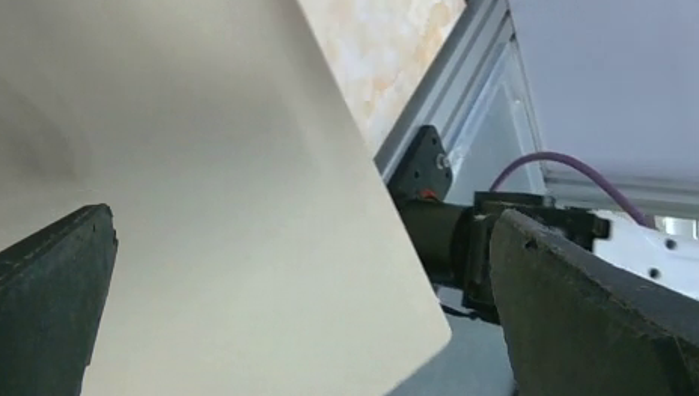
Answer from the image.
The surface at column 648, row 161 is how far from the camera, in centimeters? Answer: Roughly 77.9 cm.
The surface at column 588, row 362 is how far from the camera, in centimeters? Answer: Roughly 10.4 cm.
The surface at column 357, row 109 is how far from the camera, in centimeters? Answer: Roughly 47.5 cm.
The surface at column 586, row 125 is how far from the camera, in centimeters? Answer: Roughly 77.7 cm.
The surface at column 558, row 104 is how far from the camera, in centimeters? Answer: Roughly 77.3 cm.
